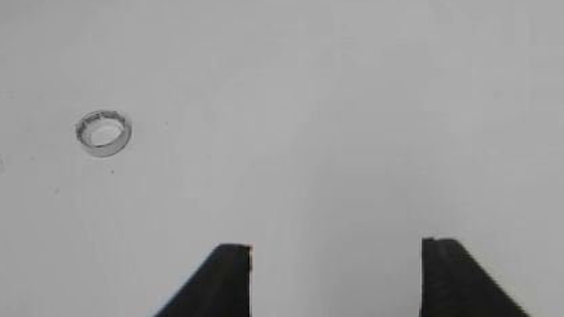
- Is the cap at pixel (105,134) on the gripper's right or left side?
= left
- What distance separates the cap at pixel (105,134) from the camera? Use mm.
= 426
